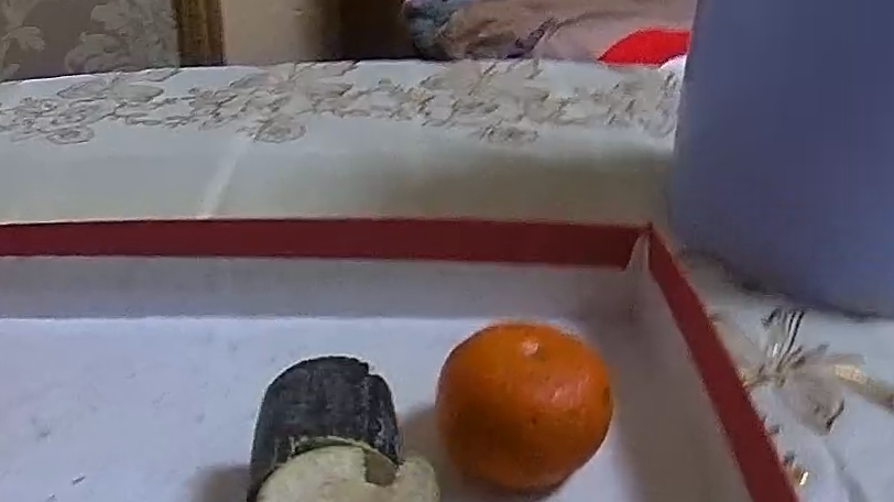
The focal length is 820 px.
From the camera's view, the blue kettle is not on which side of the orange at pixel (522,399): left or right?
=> left
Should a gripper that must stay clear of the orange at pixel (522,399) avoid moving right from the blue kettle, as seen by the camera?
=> no
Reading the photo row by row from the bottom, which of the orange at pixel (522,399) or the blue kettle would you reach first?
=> the orange
